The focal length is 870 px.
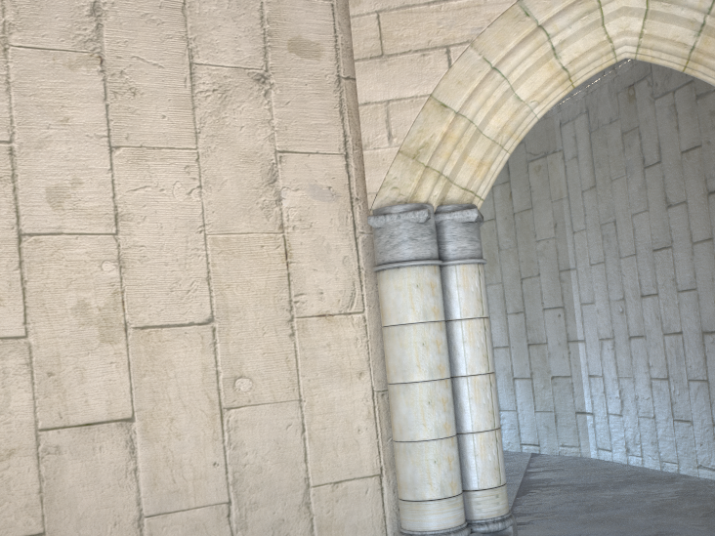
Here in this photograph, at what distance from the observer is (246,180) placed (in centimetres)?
347

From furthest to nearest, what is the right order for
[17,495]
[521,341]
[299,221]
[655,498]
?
[521,341] → [655,498] → [299,221] → [17,495]

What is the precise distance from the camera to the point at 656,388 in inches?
271

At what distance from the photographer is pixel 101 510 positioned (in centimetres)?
305

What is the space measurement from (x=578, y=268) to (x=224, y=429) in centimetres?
539

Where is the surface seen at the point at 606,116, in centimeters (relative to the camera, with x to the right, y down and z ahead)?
(213, -130, 738)

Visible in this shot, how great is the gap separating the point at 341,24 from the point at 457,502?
206cm

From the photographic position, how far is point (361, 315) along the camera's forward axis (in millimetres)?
3629

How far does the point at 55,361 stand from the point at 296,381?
91cm

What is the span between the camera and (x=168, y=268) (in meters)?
3.27

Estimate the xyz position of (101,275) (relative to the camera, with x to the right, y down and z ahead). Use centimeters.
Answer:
(-92, 3, 316)

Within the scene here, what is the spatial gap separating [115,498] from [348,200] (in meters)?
1.49

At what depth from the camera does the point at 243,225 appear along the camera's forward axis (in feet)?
11.3

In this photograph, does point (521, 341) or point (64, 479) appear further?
point (521, 341)

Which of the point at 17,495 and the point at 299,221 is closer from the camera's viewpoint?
the point at 17,495

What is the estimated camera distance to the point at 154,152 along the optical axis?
331 cm

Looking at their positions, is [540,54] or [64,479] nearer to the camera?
[64,479]

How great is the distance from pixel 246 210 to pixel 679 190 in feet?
13.7

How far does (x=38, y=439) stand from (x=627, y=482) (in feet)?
15.9

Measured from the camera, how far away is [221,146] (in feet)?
11.3

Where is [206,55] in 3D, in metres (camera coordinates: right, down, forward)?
(-0.59, -0.83, 3.46)

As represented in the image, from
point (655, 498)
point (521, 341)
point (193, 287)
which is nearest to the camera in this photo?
point (193, 287)

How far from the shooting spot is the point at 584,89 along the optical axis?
7696 millimetres
